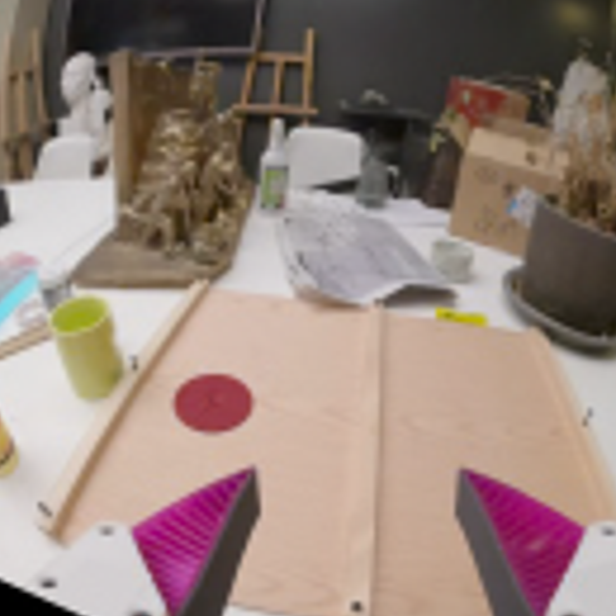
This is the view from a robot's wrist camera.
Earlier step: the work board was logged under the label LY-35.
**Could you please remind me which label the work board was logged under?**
LY-35

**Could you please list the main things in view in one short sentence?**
I can see a wooden board, a red disc, a green cup, a brown sculpture, some papers, a spray bottle, a cardboard box and a potted plant.

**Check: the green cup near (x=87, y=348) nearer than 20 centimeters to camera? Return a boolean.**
False

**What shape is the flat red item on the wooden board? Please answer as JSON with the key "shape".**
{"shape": "circle"}

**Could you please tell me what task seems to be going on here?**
Robotic tabletop manipulation

